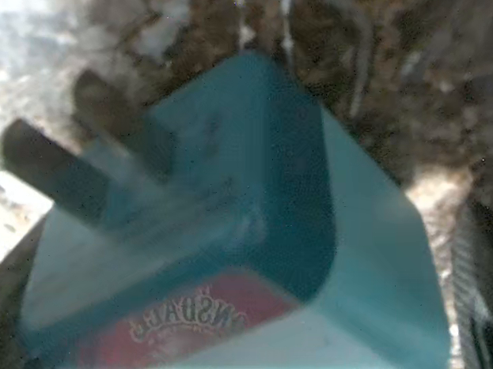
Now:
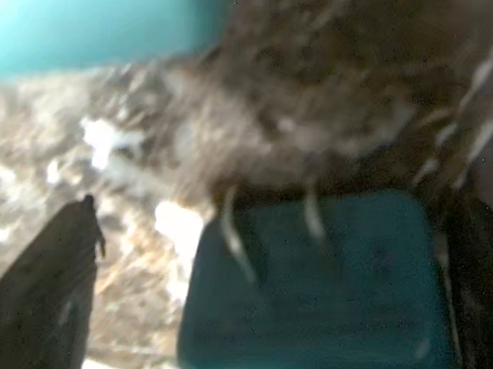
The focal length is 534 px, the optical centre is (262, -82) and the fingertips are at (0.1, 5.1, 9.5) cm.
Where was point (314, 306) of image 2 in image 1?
[141, 218]
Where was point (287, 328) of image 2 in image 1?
[114, 254]
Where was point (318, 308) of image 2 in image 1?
[145, 219]
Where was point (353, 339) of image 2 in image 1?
[174, 240]
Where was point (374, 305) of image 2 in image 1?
[199, 192]
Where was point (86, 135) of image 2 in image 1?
out of view
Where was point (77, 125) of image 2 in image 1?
out of view
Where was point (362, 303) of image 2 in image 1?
[187, 195]
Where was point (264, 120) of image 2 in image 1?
[40, 42]
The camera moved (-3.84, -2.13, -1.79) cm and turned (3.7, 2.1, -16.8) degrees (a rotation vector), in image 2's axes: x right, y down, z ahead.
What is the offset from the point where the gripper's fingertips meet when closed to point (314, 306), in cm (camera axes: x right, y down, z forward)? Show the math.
In image 1: (141, 218)
Lens distortion: small
With the camera's turn undone = (141, 218) rotated by (-3.7, -2.1, 16.8) degrees = (24, 215)
Shift in x = 24 - 314 = -290 px
Pixels from centre = 24 - 262 = -238 px
Depth = (focal length * move right - pixels from centre * move ahead) / shift = (534 * (-3.84) - (-238) * (-1.79)) / (-290) = (-2050.56 - 426.02) / (-290) = -2476.58 / (-290) = 8.5 cm
Right of the camera ~ 0.8 cm
Down from the camera ~ 5.8 cm
Offset = (right, down, depth) - fingertips = (0.8, 5.8, 8.5) - (0.1, 5.1, 9.5) = (0.7, 0.7, -1.0) cm
Between the fingers? yes
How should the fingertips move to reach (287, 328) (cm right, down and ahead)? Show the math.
In image 1: (114, 254)
Lens distortion: small
With the camera's turn undone = (114, 254) rotated by (-3.7, -2.1, 16.8) degrees = (-15, 245)
Shift in x = -15 - 287 = -302 px
Pixels from centre = -15 - 262 = -277 px
Depth = (focal length * move right - pixels from centre * move ahead) / shift = (534 * (-3.84) - (-277) * (-1.79)) / (-302) = (-2050.56 - 495.83) / (-302) = -2546.39 / (-302) = 8.4 cm
Right of the camera ~ 0.4 cm
Down from the camera ~ 6.1 cm
Offset = (right, down, depth) - fingertips = (0.4, 6.1, 8.4) - (0.1, 5.1, 9.5) = (0.3, 1.0, -1.1) cm
Between the fingers? yes
